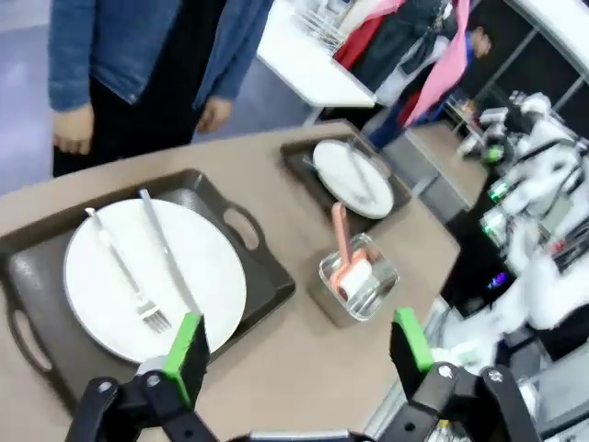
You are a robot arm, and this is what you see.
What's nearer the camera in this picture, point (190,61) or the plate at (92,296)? The plate at (92,296) is nearer.
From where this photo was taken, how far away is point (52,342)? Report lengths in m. Depth: 0.305 metres.
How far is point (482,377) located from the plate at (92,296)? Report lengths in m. Best guess: 0.415 metres.
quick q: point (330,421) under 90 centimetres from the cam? Yes.
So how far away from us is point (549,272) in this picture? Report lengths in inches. Estimated at 26.1 inches.
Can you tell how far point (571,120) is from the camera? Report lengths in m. About 3.055 metres.
